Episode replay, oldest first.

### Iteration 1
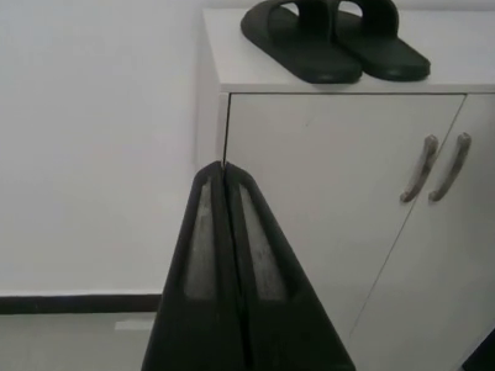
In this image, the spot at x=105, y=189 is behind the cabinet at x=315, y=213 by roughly 210 mm.

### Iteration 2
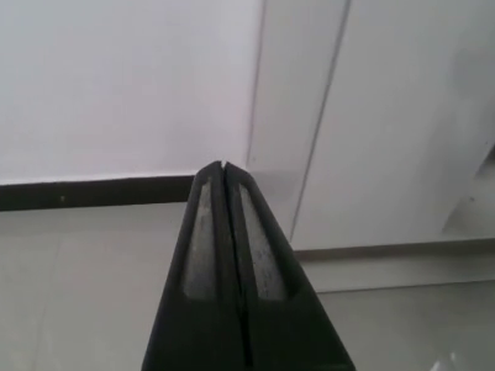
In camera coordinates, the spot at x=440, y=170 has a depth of 491 mm.
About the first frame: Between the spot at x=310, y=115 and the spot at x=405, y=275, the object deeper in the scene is the spot at x=405, y=275.
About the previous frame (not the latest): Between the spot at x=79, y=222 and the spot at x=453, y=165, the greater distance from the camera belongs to the spot at x=79, y=222.
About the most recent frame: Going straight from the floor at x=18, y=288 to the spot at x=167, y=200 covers 276 mm.
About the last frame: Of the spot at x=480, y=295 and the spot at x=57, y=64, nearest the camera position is the spot at x=57, y=64.
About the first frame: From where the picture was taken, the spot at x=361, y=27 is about 430 mm away.
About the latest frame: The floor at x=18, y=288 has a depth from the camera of 558 mm.
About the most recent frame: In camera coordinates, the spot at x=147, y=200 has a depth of 687 mm.
